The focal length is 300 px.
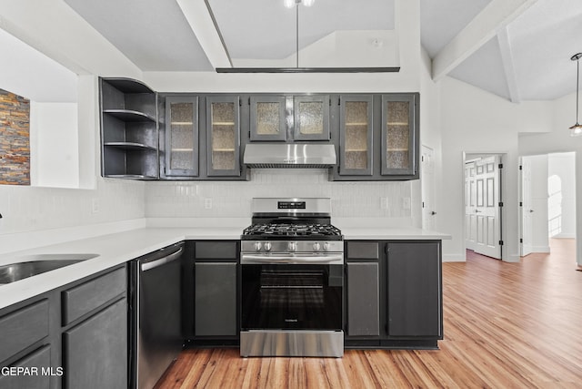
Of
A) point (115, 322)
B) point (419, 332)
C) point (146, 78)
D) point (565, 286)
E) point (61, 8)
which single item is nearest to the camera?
point (115, 322)

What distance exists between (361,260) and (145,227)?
2204 millimetres

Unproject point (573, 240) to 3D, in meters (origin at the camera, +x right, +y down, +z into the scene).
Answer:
(7.83, 1.26, 8.28)

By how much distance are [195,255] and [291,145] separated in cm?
128

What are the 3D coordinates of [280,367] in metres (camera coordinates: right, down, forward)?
(-0.08, 1.28, 2.22)

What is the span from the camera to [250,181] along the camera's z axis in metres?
3.11

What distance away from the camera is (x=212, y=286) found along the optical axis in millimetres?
2406

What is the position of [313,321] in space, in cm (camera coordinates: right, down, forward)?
(18, 101, 237)

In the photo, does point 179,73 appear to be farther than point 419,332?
Yes

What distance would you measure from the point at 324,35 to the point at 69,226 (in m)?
3.16

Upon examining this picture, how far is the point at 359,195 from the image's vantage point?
10.2ft

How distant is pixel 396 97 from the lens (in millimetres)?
2814

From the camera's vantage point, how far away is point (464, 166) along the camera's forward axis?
18.5ft

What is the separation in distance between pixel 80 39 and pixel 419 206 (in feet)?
14.9

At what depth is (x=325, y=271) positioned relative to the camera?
236 cm

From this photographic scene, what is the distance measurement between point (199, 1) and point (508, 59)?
4909 mm

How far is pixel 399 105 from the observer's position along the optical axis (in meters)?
2.83

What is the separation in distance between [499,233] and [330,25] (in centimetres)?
510

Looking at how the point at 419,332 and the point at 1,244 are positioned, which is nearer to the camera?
the point at 1,244

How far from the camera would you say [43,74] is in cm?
252

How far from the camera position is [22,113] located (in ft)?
9.36

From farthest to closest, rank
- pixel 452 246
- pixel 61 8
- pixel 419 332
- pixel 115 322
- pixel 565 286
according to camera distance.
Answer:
1. pixel 452 246
2. pixel 565 286
3. pixel 419 332
4. pixel 61 8
5. pixel 115 322

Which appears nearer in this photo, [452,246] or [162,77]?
[162,77]
